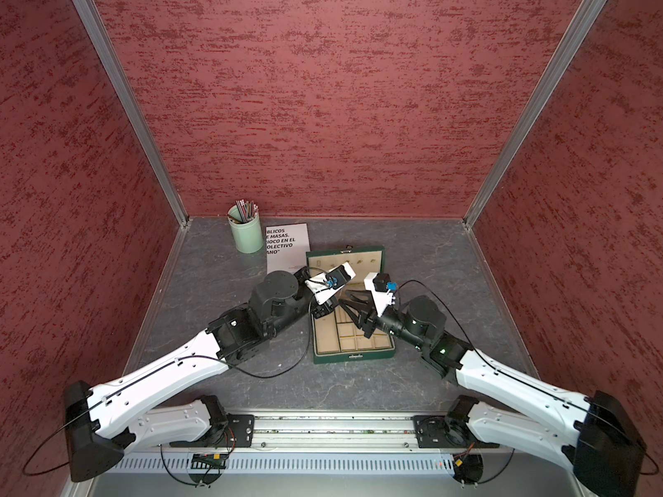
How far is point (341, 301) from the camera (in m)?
0.702
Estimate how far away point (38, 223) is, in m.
0.612
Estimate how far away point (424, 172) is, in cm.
109.7
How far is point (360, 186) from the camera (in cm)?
114.8
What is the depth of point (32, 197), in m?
0.598
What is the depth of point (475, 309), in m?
0.980
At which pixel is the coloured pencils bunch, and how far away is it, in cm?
(246, 211), 106.3 cm
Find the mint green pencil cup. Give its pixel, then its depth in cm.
(248, 237), 108.7 cm
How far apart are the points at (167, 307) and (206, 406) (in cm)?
43.7
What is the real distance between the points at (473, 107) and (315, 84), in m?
0.486
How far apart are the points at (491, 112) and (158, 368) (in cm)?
109.3
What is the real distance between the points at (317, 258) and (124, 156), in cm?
64.9
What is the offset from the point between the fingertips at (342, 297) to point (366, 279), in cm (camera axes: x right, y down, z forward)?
4.3, -5.4, -8.8
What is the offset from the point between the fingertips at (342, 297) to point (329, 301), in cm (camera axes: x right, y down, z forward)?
-4.0, -1.9, -15.5
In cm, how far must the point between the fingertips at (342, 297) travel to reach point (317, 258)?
19.0
